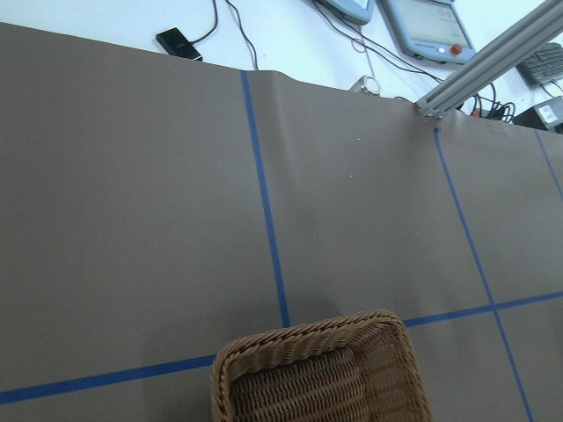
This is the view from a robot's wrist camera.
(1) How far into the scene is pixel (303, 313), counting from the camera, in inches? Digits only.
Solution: 20.0
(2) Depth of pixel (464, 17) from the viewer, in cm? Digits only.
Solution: 129.3
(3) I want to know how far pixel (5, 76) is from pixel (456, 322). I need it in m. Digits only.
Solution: 0.682
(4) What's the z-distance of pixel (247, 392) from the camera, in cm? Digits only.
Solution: 42.4
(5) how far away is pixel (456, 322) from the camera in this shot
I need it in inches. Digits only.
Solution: 24.9
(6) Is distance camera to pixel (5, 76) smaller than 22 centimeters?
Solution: no
